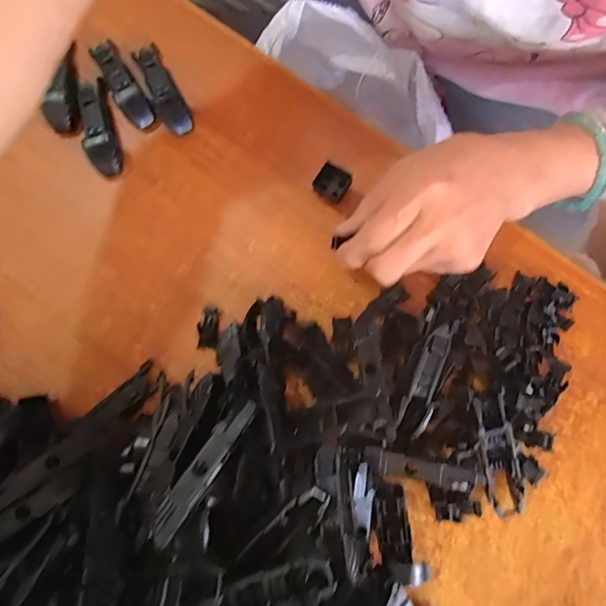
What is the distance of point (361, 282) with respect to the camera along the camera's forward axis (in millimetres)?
285

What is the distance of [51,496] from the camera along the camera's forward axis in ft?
0.804

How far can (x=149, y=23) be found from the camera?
0.314 metres

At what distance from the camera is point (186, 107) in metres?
0.306

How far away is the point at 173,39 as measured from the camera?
1.046ft

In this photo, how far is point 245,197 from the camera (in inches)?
11.62

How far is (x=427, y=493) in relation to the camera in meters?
0.262

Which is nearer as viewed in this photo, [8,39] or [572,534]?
[8,39]

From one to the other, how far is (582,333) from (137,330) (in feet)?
0.904

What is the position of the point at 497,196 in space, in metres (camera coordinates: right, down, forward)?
(0.109, -0.060, 0.243)

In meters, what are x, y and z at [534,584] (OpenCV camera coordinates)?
(0.129, 0.155, 0.252)

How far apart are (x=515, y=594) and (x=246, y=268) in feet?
0.798

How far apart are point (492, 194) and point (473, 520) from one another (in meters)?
0.186

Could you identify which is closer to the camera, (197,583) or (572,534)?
(197,583)

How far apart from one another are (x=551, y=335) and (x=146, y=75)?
313mm

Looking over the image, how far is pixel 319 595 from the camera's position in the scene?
0.690 feet

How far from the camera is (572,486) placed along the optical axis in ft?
0.842

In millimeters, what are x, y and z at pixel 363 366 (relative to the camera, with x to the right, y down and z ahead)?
(34, 34, 249)

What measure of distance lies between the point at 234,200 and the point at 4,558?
0.226 m

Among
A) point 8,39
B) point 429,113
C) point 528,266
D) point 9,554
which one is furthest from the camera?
point 429,113

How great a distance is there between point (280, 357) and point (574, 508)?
18.8 cm

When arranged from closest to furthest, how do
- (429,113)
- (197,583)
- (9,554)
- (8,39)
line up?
(8,39)
(197,583)
(9,554)
(429,113)
